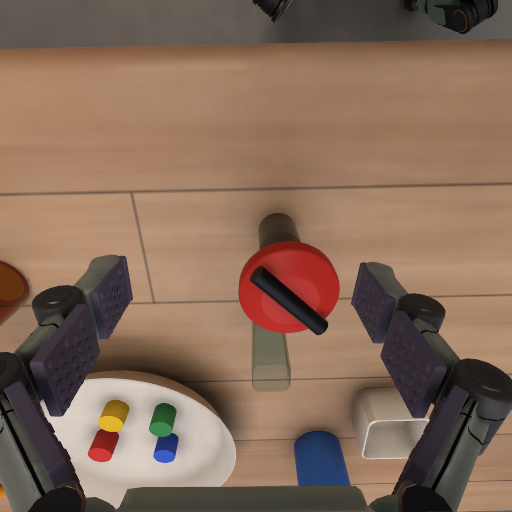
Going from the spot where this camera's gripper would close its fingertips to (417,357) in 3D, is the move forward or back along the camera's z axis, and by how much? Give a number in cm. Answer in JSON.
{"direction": "back", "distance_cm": 4.5}

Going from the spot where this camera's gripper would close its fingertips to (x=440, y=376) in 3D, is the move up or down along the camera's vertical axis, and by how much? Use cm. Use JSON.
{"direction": "down", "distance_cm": 2.2}

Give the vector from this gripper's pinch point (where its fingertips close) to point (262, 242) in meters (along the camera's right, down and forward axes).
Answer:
(0.010, -0.023, 0.114)

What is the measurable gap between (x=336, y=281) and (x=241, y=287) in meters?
0.06

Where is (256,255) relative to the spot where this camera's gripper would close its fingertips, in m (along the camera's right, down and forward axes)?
(0.005, -0.012, 0.058)

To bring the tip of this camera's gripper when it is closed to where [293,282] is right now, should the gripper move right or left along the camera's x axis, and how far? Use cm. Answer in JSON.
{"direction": "right", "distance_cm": 2.8}

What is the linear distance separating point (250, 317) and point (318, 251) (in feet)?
0.21

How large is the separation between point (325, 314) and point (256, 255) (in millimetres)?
61

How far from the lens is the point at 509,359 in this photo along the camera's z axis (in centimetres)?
37.9

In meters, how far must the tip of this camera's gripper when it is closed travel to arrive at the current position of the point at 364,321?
0.05

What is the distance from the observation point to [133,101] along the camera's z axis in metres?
0.24

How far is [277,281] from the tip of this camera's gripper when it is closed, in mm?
52

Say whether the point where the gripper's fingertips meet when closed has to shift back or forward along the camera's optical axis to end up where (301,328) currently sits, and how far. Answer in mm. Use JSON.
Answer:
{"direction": "forward", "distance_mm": 74}

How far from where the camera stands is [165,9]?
826 mm

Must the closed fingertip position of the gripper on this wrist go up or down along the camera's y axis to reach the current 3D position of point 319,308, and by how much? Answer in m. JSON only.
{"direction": "down", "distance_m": 0.021}

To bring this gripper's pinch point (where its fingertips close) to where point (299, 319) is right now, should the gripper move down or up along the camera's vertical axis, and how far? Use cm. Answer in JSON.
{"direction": "down", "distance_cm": 2.8}

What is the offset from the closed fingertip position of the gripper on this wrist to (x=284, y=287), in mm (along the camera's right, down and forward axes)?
(22, 7, 50)

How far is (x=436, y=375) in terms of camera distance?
8.8 cm

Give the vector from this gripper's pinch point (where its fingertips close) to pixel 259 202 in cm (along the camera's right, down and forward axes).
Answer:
(0.8, -6.0, 14.5)

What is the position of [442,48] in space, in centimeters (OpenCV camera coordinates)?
(14.0, -15.6, 23.7)
